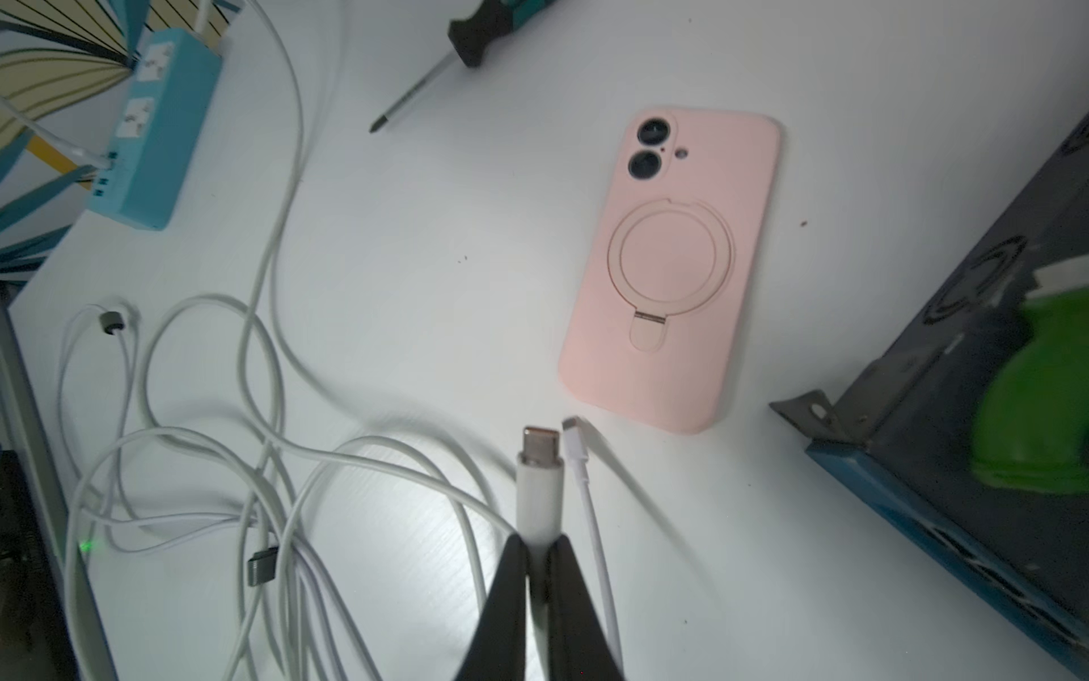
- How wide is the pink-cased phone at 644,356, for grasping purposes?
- Somewhere near 3.0 inches.
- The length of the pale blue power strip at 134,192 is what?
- Somewhere around 6.4 inches.
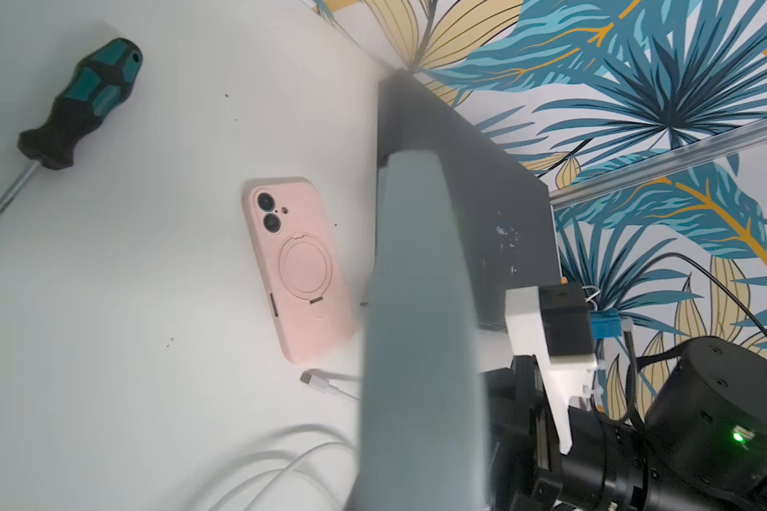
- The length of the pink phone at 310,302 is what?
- Somewhere around 5.9 inches.
